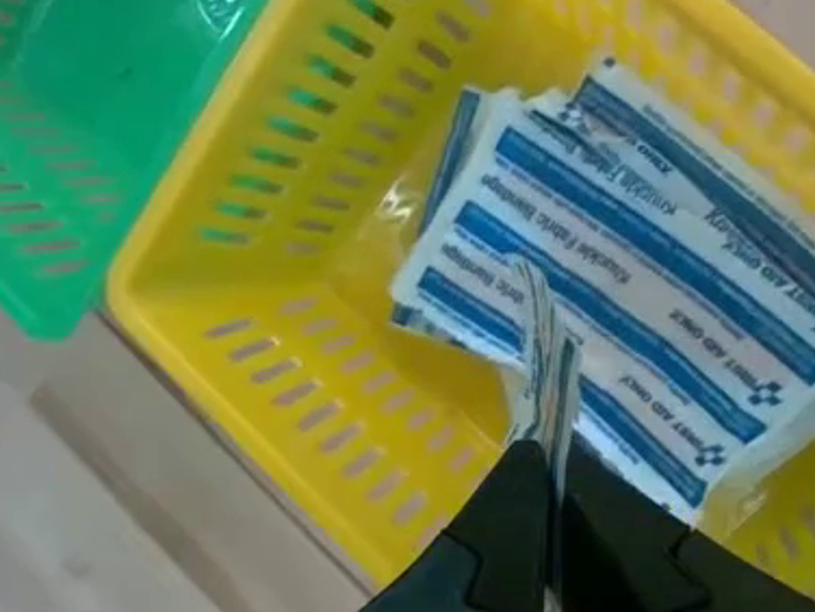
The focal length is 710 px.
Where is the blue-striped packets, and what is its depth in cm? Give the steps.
Pixel: (673, 298)
Opposite edges: (448, 143), (814, 436)
Size in pixels = sqrt((814 - 448)**2 + (436 - 143)**2) = 469 px
Physical size ~ 9.9 cm
Depth = focal length * physical size / size in pixels = 710 * 9.9 / 469 = 15.0 cm
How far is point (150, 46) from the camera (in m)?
0.20
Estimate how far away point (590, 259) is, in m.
0.15
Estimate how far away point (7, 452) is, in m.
0.24
